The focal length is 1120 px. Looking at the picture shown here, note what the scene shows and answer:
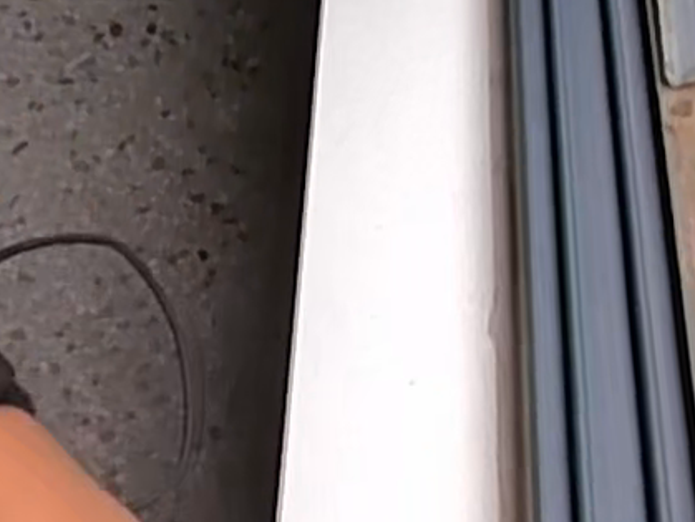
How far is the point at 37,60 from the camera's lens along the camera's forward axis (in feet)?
5.936

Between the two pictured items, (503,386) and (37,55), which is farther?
(37,55)

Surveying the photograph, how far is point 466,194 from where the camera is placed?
59.6 centimetres

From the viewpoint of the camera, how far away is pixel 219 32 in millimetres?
1829

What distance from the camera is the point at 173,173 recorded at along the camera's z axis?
1.693m

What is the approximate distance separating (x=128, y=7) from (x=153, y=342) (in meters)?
0.622

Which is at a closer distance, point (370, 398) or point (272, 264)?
point (370, 398)

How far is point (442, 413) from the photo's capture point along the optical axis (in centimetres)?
53.1

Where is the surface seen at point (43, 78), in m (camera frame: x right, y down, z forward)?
(-0.493, -0.297, 1.801)

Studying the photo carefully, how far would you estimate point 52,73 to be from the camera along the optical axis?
180.1 cm

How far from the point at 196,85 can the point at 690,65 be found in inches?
48.51

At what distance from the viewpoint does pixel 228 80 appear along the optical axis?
5.795ft

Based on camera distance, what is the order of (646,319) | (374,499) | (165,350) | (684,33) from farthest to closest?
1. (165,350)
2. (684,33)
3. (646,319)
4. (374,499)

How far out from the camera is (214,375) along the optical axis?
1.511 metres

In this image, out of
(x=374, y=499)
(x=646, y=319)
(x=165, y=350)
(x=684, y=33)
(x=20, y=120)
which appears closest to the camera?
(x=374, y=499)

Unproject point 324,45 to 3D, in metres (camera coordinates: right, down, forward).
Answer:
(-0.014, -0.130, 0.665)

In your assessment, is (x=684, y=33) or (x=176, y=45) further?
(x=176, y=45)

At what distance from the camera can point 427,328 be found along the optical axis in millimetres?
550

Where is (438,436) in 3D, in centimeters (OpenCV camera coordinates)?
(4.2, 8.1, 52.5)

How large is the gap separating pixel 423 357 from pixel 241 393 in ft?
3.202

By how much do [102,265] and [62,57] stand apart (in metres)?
0.431

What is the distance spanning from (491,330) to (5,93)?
1408 mm

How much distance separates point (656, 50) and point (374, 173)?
18.3 centimetres
